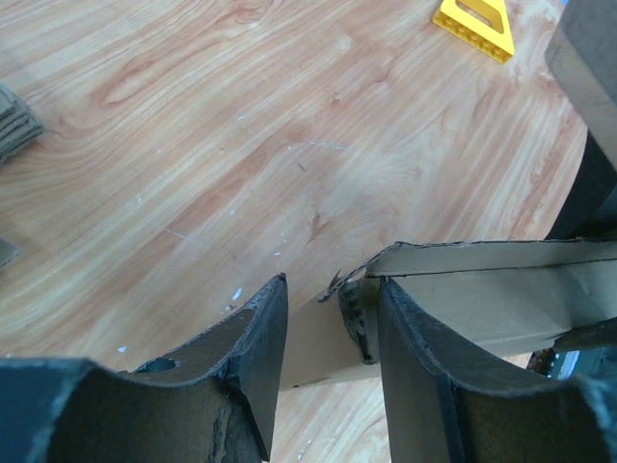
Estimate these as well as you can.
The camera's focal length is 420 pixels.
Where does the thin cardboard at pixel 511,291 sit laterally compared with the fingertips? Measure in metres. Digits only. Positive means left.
-0.07
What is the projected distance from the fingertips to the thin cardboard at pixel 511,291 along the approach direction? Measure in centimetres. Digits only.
1
